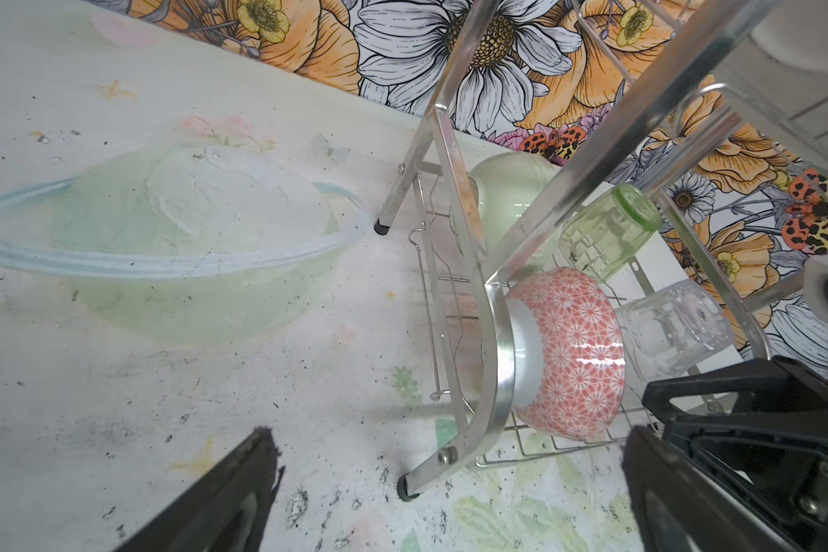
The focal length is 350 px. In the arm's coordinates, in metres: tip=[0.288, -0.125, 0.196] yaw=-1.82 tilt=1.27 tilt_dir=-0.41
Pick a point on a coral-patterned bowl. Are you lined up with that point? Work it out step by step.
Coral-patterned bowl: at (571, 353)
Spot straight below the gripper: (304, 544)
Error right in the picture ≈ 0.105 m
Error up in the picture ≈ 0.074 m
Picture right, in the arm's axes = (cos(yaw), sin(yaw)) = (cos(-1.82), sin(-1.82)) = (-0.247, -0.969)
Picture up, in the arm's axes = (-sin(yaw), cos(yaw)) = (0.969, -0.247)
Move = error right · picture right + error up · picture up = 0.105 · (-0.247, -0.969) + 0.074 · (0.969, -0.247) = (0.046, -0.120) m
New position = tip + move = (0.288, -0.125) + (0.046, -0.120) = (0.334, -0.245) m
Distance to move = √(0.046² + (-0.120)²) = 0.129 m
Lined up (within 0.02 m)? 0.129 ≥ 0.02, so no
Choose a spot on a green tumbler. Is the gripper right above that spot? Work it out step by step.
Green tumbler: at (610, 234)
Spot straight below the gripper: (304, 544)
Error right in the picture ≈ 0.233 m
Error up in the picture ≈ 0.250 m
Picture right, in the arm's axes = (cos(yaw), sin(yaw)) = (cos(-1.82), sin(-1.82)) = (-0.247, -0.969)
Picture up, in the arm's axes = (-sin(yaw), cos(yaw)) = (0.969, -0.247)
Move = error right · picture right + error up · picture up = 0.233 · (-0.247, -0.969) + 0.250 · (0.969, -0.247) = (0.185, -0.288) m
New position = tip + move = (0.288, -0.125) + (0.185, -0.288) = (0.473, -0.413) m
Distance to move = √(0.185² + (-0.288)²) = 0.342 m
Lined up (within 0.02 m)? 0.342 ≥ 0.02, so no
